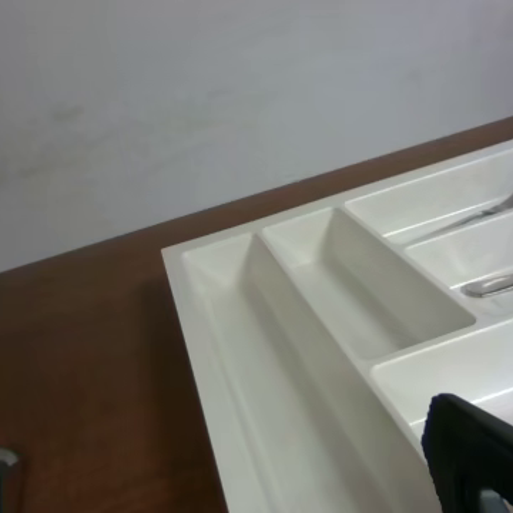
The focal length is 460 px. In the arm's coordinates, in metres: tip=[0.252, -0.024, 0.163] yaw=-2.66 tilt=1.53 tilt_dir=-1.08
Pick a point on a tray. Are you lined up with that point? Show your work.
Tray: pixel (272, 282)
Spot straight below the gripper: below the picture
Offset right in the picture ~ 0.023 m
Offset up in the picture ~ 0.278 m
Picture right, in the arm's axes = (cos(yaw), sin(yaw)) = (cos(-2.66), sin(-2.66)) = (-0.886, -0.463)
Picture up, in the arm's axes = (-sin(yaw), cos(yaw)) = (0.463, -0.886)
Move = offset right * picture right + offset up * picture up = 0.023 * (-0.886, -0.463) + 0.278 * (0.463, -0.886) = (0.108, -0.257) m
Target = tip + move = (0.252, -0.024) + (0.108, -0.257) = (0.360, -0.281) m
Distance to move = sqrt(0.108**2 + (-0.257)**2) = 0.279 m
Lined up (within 0.02 m)? 0.279 >= 0.02, so no
